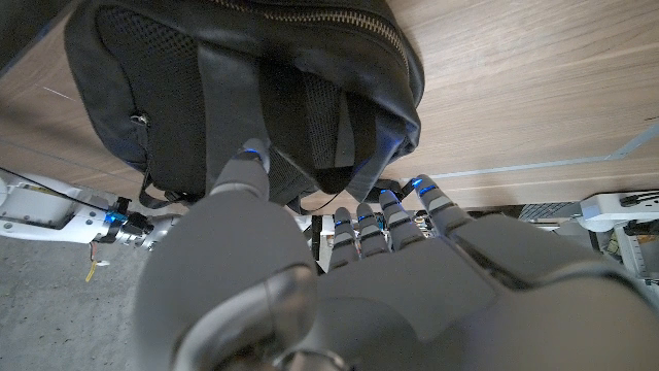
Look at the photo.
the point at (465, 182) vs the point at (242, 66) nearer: The point at (242, 66).
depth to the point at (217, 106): 7.4 inches.
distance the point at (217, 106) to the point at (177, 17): 2.2 inches.
